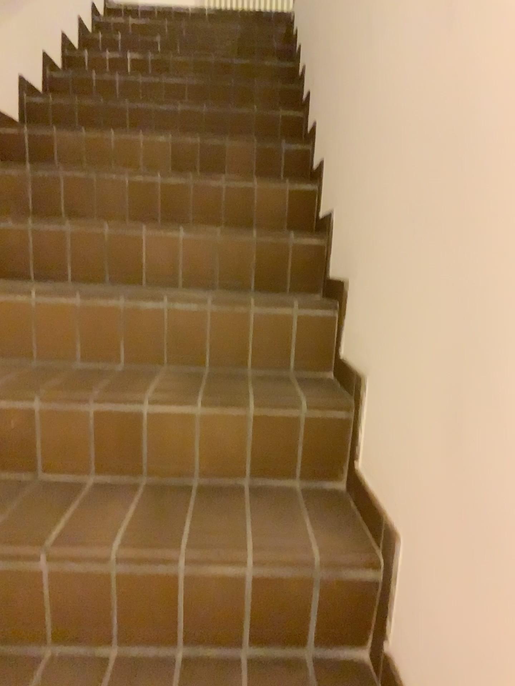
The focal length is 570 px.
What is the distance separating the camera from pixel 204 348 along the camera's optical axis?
141 centimetres

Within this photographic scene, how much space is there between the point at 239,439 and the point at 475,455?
0.62 meters

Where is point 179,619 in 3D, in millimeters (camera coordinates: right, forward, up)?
(-121, 907, -449)

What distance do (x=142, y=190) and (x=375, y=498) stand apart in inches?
52.9

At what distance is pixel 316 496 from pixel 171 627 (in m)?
0.36

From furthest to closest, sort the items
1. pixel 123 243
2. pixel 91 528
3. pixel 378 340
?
pixel 123 243 > pixel 378 340 > pixel 91 528

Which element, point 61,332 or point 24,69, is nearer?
point 61,332

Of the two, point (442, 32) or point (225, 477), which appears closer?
point (442, 32)

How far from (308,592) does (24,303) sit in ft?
3.10

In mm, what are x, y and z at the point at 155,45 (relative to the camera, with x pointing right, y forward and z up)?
(-537, 3049, 1543)

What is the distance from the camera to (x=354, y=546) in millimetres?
951

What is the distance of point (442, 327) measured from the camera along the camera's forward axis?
73cm

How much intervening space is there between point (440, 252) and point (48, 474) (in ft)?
2.79

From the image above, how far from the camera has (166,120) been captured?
2291mm

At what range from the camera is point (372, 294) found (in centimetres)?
111

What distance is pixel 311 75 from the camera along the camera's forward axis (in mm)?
2316

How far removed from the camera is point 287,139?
2285 mm

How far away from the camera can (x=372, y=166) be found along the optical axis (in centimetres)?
118

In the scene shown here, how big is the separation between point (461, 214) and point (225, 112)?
1909mm

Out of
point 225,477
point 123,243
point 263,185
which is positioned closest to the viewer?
point 225,477

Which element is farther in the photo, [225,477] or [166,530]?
[225,477]

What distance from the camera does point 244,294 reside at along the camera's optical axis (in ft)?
5.01

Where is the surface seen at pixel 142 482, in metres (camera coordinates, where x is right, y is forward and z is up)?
(-0.22, 1.13, -0.29)
